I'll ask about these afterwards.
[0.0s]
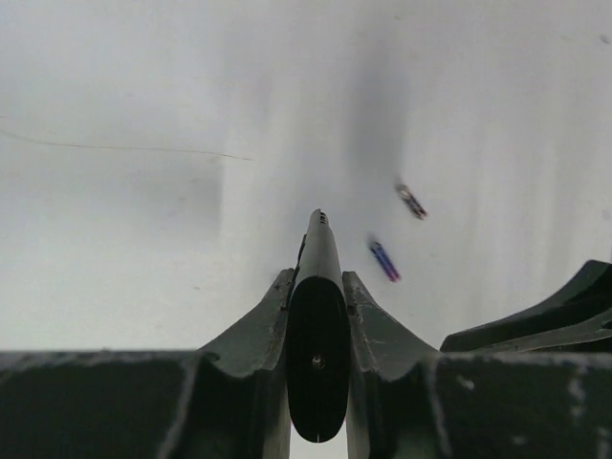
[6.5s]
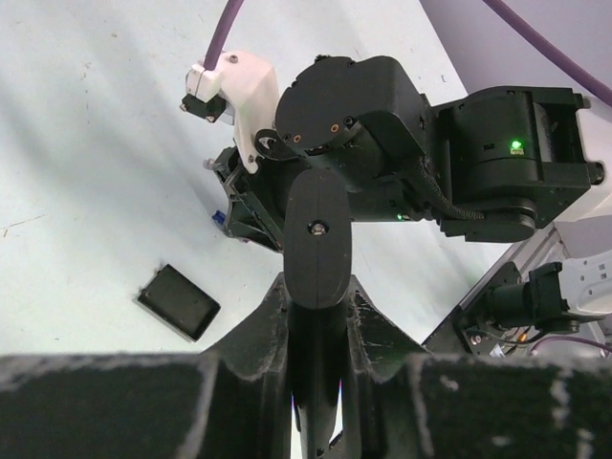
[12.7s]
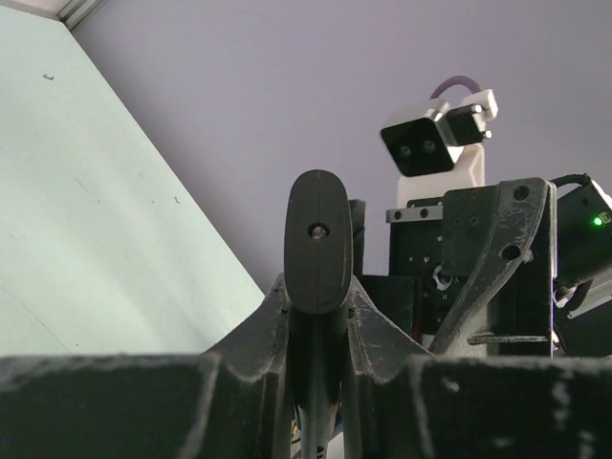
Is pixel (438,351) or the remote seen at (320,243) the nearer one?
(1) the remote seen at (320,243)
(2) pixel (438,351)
1
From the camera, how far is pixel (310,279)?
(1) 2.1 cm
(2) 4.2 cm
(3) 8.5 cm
3
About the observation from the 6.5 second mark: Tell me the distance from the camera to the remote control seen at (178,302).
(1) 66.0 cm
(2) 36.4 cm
2
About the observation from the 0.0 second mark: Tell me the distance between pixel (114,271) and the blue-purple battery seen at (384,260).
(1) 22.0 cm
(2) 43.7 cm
1
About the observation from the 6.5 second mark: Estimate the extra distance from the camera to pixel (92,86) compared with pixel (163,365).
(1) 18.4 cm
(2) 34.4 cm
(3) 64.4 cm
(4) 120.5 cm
2
